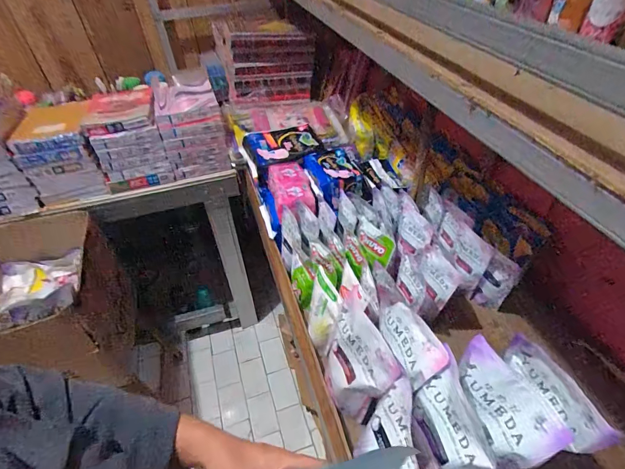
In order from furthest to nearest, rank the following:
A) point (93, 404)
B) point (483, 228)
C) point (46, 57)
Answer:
1. point (46, 57)
2. point (483, 228)
3. point (93, 404)

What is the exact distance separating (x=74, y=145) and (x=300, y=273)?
26.32 inches

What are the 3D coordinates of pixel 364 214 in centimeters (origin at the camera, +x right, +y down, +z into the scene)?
(10.8, -4.2, 72.6)

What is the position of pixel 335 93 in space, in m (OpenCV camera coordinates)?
(0.077, -0.465, 1.165)

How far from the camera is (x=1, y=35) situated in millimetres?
1294

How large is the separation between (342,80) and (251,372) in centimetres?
114.5

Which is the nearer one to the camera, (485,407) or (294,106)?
(485,407)

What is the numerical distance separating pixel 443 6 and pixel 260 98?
2.293ft

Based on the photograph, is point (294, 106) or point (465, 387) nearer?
point (465, 387)

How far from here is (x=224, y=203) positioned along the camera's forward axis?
1.105 m

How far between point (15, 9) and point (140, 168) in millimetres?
888

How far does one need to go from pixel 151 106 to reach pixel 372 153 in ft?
1.953

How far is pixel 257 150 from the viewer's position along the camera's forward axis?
2.740 ft

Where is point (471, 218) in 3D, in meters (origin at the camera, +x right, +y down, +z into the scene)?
(0.304, -0.031, 0.674)

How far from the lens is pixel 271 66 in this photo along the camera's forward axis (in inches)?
43.12

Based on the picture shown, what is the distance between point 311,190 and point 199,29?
2.797 ft

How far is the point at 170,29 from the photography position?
1.292 m

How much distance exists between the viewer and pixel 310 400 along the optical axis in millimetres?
916

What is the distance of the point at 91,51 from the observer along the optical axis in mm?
1347

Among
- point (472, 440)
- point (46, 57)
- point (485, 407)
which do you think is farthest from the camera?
point (46, 57)

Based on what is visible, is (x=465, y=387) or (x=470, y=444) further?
(x=465, y=387)

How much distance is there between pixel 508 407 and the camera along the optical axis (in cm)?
42.0

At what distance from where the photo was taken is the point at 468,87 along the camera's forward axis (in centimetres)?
38.8
